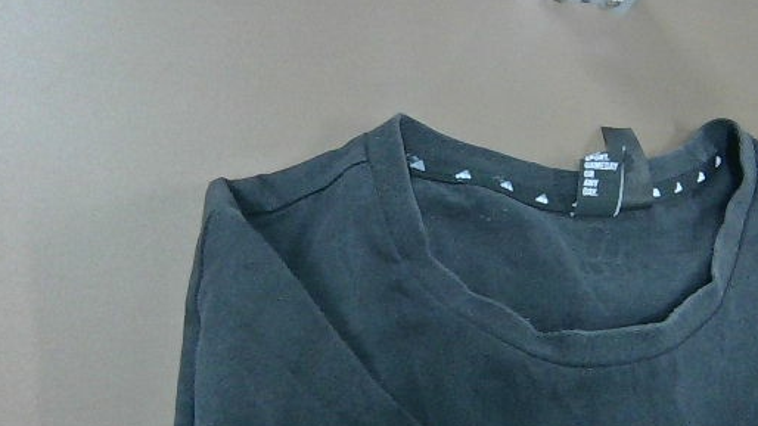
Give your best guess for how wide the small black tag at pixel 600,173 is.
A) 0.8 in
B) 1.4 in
A
